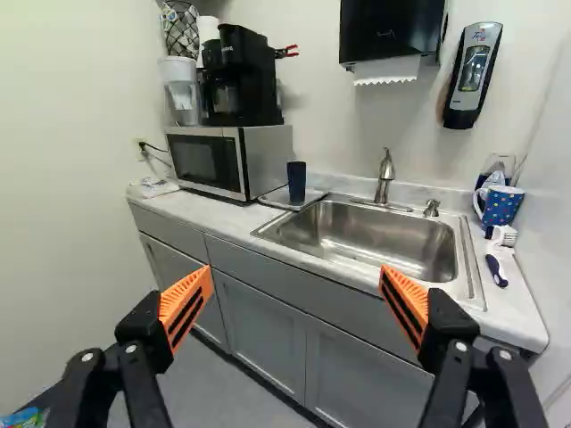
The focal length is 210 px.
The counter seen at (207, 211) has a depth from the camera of 0.91 metres.
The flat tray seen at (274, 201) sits 0.97 metres from the camera.
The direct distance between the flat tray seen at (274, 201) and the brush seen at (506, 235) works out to 0.81 metres.
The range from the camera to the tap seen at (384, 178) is 0.86 metres.
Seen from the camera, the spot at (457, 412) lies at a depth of 0.08 metres.
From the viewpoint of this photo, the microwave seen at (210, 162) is 0.93 metres away.
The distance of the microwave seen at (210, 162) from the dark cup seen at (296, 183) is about 0.39 metres.
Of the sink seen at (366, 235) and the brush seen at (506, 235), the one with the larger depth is the sink.
